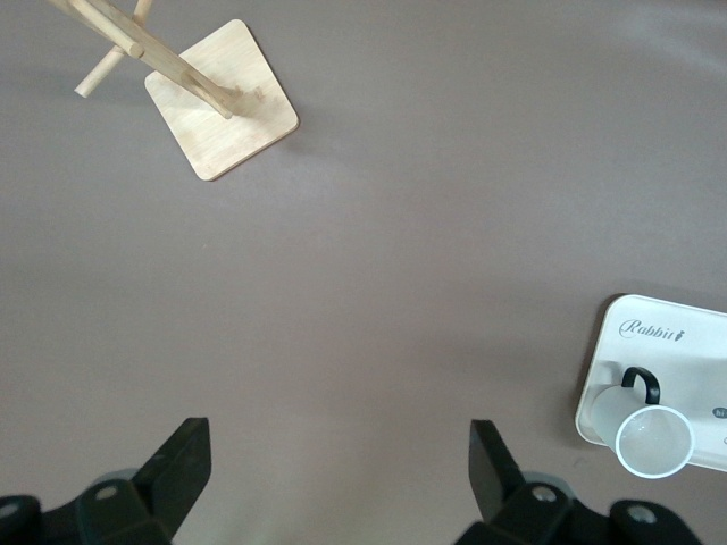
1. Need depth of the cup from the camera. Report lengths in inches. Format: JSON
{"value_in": 23.3}
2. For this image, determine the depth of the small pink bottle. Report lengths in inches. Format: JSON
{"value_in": null}
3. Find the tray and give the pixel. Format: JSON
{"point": [601, 340]}
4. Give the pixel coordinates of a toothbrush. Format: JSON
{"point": null}
